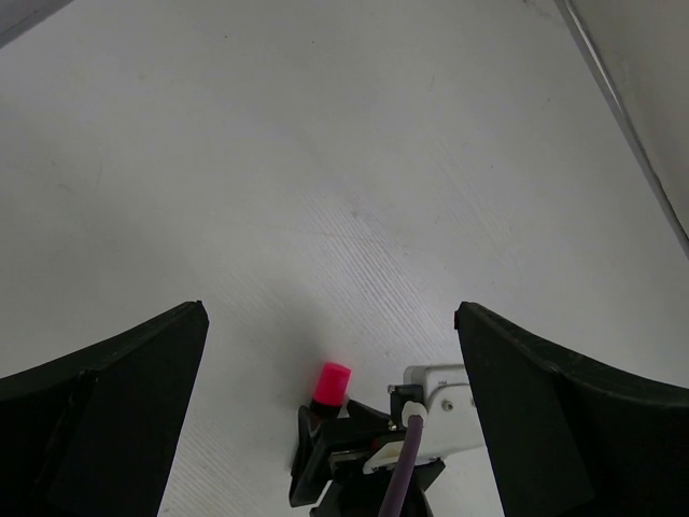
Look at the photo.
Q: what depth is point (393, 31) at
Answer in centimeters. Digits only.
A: 37.0
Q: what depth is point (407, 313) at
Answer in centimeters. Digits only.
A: 39.9
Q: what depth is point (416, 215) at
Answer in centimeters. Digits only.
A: 39.2
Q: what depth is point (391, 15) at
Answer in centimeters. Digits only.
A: 36.8
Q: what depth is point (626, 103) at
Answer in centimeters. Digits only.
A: 45.7
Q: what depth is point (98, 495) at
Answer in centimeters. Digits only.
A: 8.6
